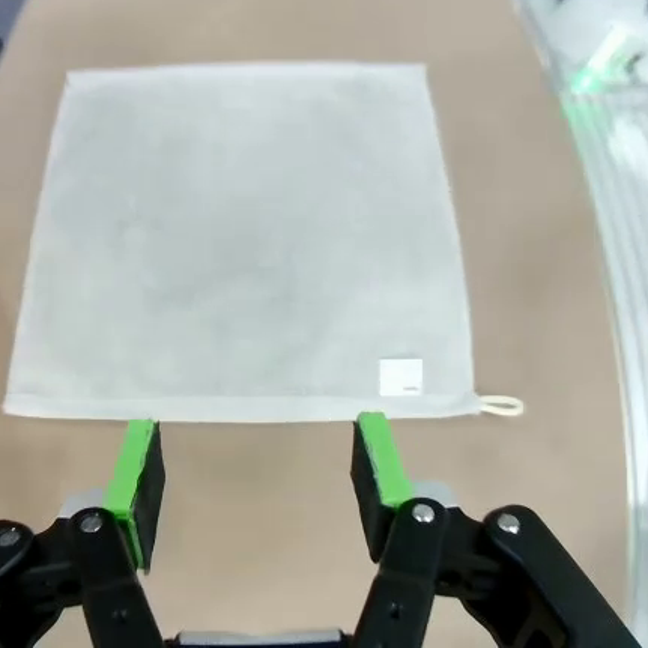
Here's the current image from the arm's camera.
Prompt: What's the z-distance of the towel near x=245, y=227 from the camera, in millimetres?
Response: about 436 mm

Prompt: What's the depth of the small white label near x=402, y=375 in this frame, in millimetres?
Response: about 389 mm

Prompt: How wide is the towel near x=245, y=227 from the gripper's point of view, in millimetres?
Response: about 359 mm

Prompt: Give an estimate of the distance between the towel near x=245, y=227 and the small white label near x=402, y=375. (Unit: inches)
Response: about 6.6 in

